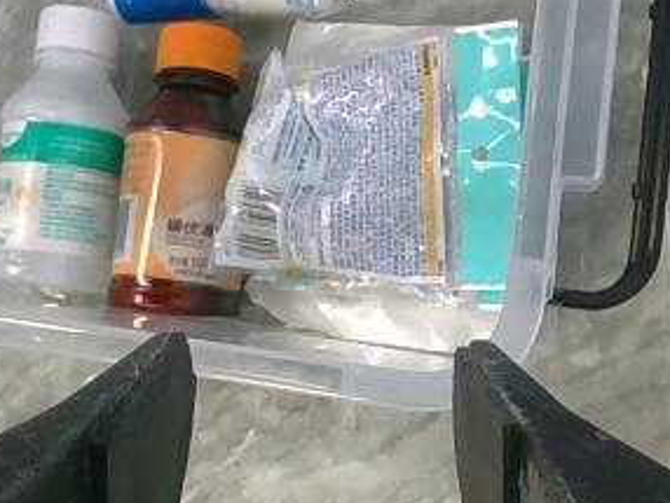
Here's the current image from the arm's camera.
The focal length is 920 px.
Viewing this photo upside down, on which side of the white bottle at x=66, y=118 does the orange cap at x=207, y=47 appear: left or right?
left
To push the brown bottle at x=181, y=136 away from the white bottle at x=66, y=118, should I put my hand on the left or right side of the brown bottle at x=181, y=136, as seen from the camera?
left
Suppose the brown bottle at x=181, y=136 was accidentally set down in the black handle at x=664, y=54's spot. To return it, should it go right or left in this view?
left
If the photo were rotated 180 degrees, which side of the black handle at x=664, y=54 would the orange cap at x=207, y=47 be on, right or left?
right
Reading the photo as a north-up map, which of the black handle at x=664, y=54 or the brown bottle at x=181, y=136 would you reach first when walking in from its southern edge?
the brown bottle
